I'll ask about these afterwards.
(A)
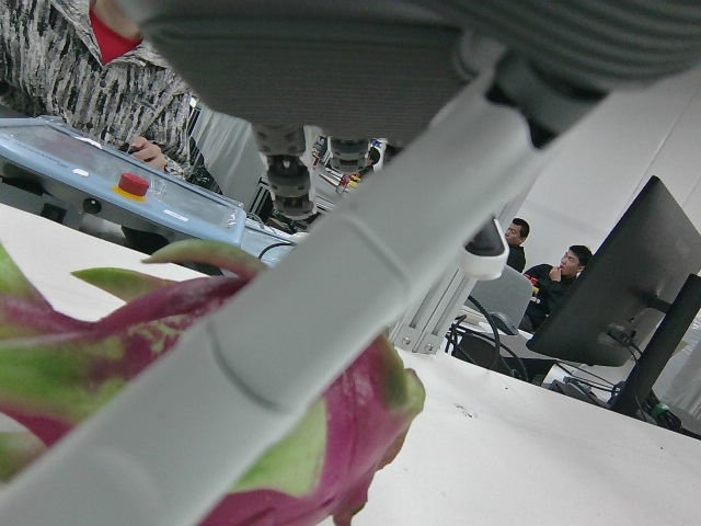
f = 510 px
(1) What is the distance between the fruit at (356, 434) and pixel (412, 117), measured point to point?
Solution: approximately 0.109 meters
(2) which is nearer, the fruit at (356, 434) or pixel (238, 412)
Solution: pixel (238, 412)
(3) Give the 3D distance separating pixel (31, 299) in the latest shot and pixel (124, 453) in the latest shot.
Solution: approximately 0.142 meters
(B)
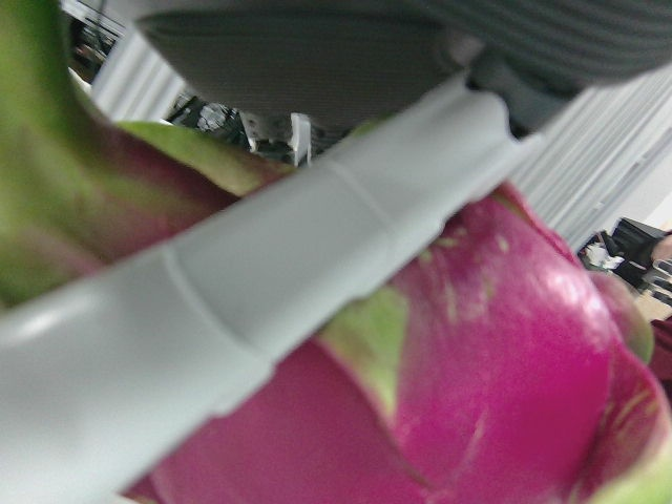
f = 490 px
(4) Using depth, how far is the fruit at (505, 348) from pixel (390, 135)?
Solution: approximately 0.043 meters
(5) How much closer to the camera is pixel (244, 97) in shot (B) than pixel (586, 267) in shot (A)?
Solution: 0.693 meters
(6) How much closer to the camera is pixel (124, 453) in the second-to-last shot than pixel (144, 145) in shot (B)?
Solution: 0.026 meters
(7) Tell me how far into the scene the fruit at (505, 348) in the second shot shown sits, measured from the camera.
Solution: approximately 0.087 meters
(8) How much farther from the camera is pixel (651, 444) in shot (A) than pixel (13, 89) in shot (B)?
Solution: 0.645 meters
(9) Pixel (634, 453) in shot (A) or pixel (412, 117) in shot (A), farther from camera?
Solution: pixel (634, 453) in shot (A)
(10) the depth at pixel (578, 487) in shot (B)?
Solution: approximately 0.096 meters
